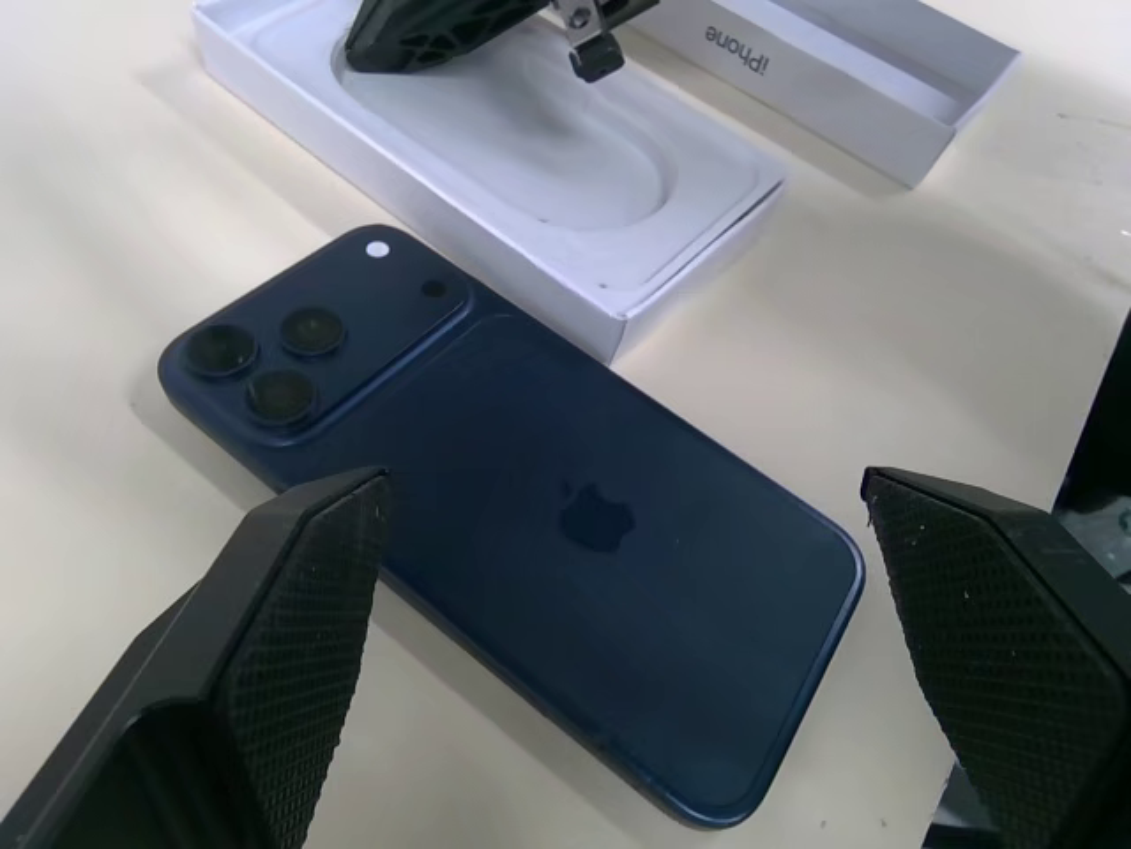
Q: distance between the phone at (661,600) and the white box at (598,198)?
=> About 130 mm.
